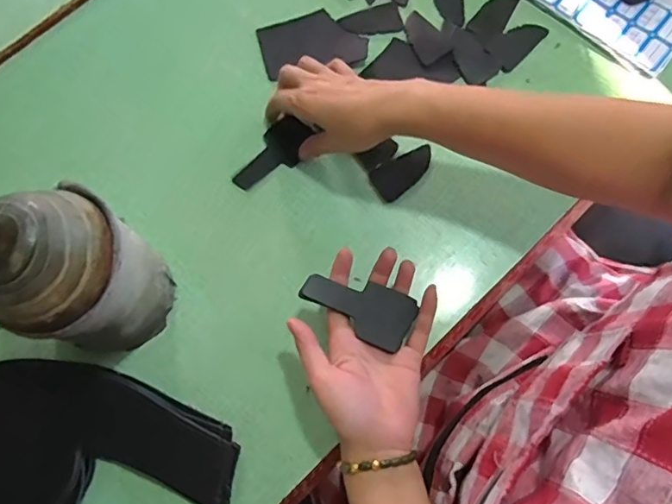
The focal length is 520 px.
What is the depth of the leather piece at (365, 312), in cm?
42.2
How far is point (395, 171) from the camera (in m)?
0.500
